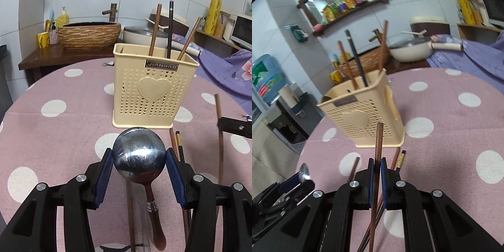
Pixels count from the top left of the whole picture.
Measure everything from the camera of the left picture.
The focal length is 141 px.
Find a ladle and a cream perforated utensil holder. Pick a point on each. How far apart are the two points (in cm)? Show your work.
Ladle: at (139, 153), depth ≈ 10.8 cm
Cream perforated utensil holder: at (154, 91), depth ≈ 23.8 cm
Difference in the image plane ≈ 7.6 cm
Depth difference = 23.8 − 10.8 = 13.0 cm
Distance = √(difference in the image plane² + depth difference²) = √(7.6² + 13.0²) = 15.1 cm
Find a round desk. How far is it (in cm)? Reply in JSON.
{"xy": [52, 132], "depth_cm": 25.1}
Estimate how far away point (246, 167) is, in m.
0.242
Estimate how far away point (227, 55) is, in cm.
94.8
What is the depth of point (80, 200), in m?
0.058
